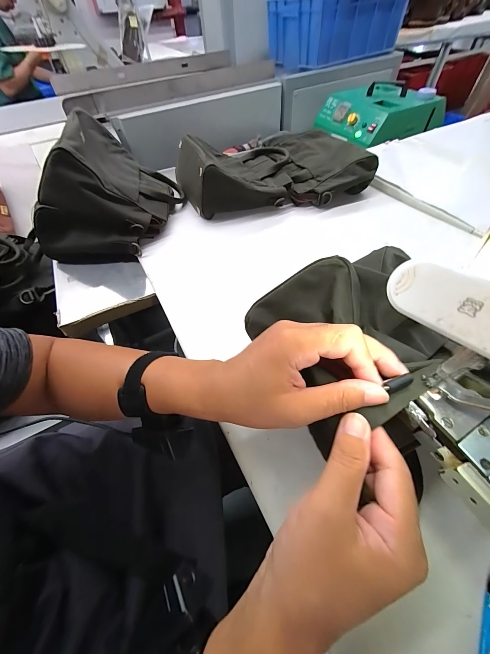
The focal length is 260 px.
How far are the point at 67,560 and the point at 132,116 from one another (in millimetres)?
1164

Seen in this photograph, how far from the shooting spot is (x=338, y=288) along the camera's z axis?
23.8 centimetres

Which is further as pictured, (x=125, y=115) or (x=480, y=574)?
(x=125, y=115)

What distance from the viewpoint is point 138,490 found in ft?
1.131

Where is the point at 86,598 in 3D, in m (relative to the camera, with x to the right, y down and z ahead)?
(-0.172, 0.294, 0.283)

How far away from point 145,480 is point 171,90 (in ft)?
3.847

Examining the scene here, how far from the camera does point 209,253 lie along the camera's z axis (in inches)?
22.70

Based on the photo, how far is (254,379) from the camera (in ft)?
0.623

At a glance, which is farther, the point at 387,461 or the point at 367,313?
the point at 367,313

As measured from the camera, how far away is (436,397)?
18.5cm

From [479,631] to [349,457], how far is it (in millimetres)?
204

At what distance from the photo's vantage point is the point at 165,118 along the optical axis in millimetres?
901

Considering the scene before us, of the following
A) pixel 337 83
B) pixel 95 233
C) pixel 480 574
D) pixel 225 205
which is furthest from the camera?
pixel 337 83

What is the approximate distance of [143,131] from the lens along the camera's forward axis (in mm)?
917

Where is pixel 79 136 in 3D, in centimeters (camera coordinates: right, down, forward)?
(-30.2, -34.8, 47.8)

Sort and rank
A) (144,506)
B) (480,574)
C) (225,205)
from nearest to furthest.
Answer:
(480,574)
(144,506)
(225,205)

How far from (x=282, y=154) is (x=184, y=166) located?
25.0 centimetres

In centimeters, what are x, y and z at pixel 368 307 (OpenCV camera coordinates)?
(12.3, -2.0, 26.1)

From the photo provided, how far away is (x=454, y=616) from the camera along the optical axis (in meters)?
0.215

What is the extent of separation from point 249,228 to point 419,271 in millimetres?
507

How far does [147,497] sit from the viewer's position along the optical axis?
1.130 feet

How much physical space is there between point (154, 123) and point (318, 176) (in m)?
0.664
